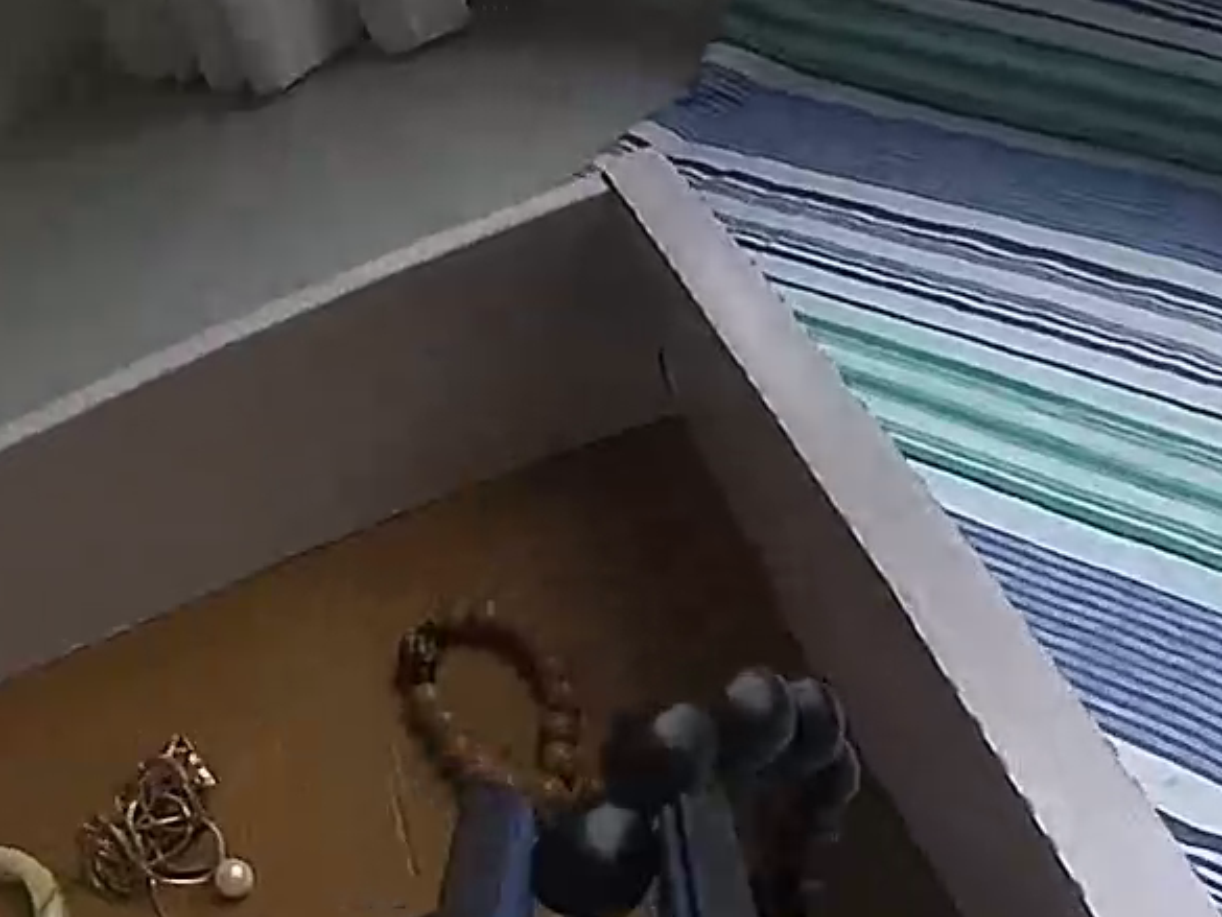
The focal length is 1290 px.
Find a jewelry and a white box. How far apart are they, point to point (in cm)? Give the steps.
Jewelry: at (473, 625), depth: about 39.7 cm
White box: at (529, 333), depth: about 41.1 cm
Gap in the image plane: about 9.4 cm
Depth gap = 41.1 - 39.7 = 1.4 cm
Straight-line distance = sqrt(gap in the image plane^2 + depth gap^2) = sqrt(9.4^2 + 1.4^2) = 9.5 cm
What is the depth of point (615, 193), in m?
0.384
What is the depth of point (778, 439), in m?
0.297
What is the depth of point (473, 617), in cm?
39.7
